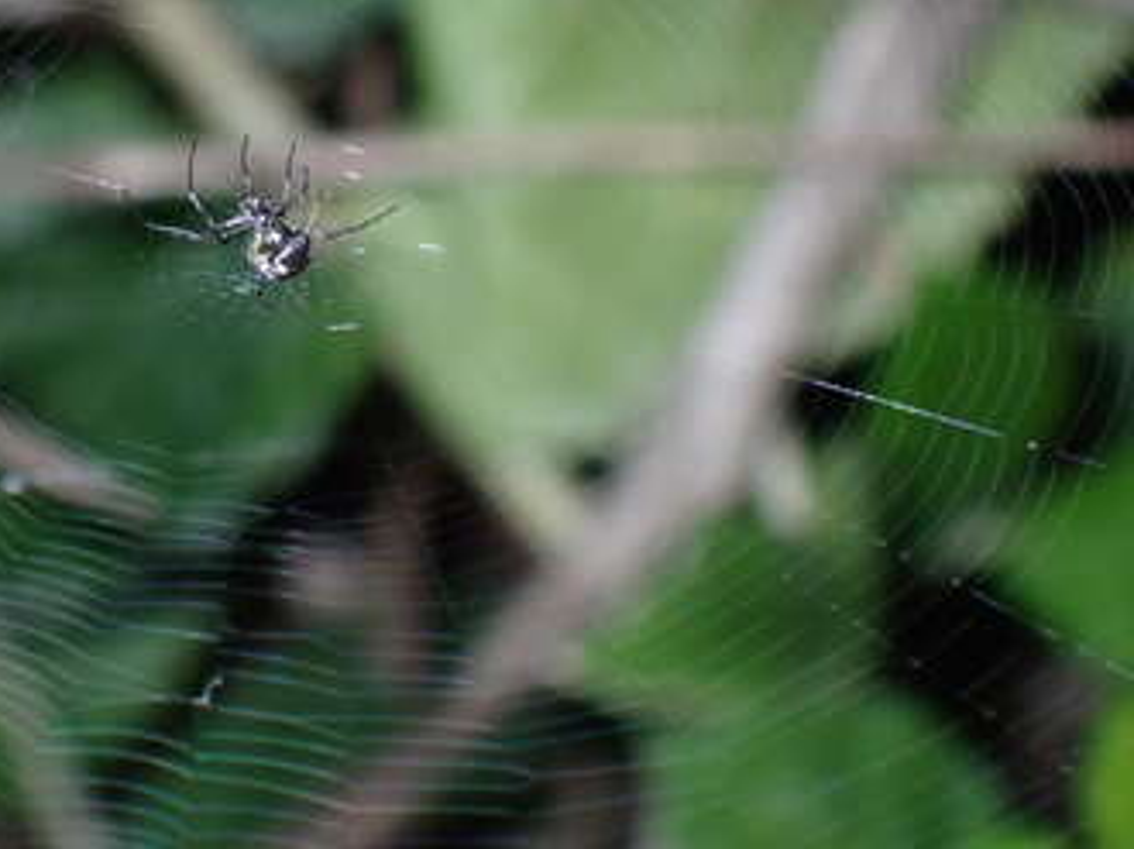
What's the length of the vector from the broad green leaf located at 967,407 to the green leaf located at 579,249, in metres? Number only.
0.033
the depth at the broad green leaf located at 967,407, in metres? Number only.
0.212
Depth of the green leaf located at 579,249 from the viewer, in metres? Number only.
0.224
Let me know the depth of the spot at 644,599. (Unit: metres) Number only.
0.216
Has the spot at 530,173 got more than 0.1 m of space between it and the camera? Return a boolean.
True
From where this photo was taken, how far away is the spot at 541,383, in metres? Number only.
0.223
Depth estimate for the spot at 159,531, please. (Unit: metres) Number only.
0.231
